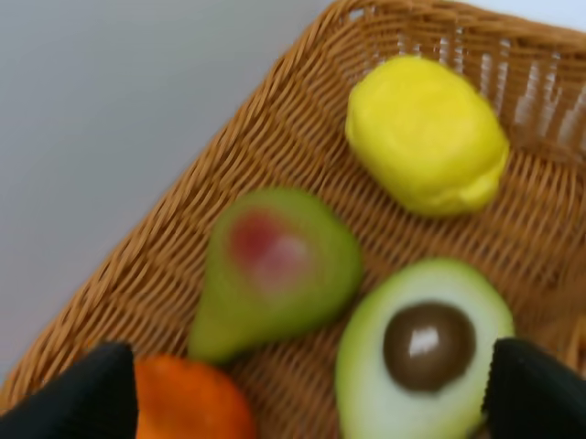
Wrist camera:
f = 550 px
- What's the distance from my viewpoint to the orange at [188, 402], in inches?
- Around 8.3 in.
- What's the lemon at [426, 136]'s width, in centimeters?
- Around 7.5 cm.
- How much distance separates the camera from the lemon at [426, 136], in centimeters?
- Around 22.3 cm.
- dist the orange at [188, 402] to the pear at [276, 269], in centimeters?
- Around 6.0 cm.
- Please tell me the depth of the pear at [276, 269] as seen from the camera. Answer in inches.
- Around 8.2 in.
